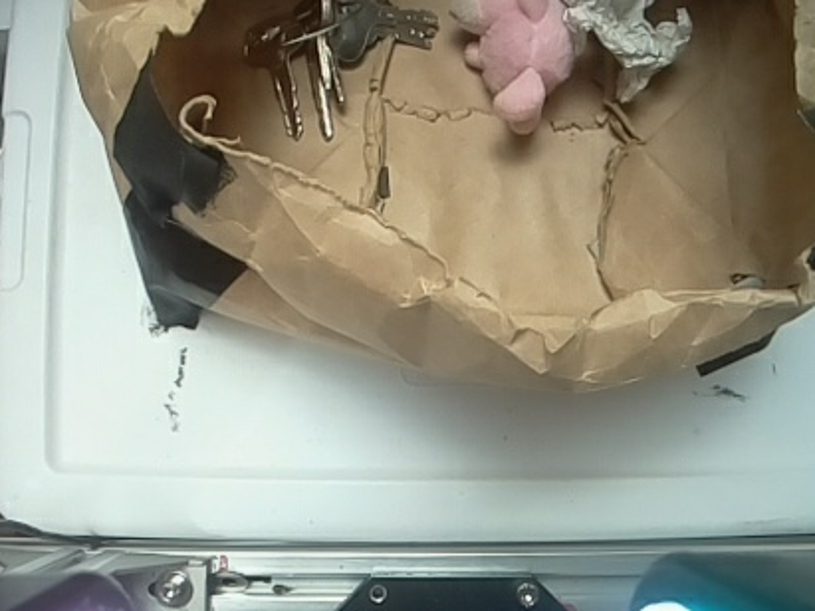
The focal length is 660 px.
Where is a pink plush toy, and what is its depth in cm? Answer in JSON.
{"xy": [524, 48], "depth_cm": 25.7}
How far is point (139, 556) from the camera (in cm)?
28.3
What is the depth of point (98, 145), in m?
0.293
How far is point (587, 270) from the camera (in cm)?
28.4
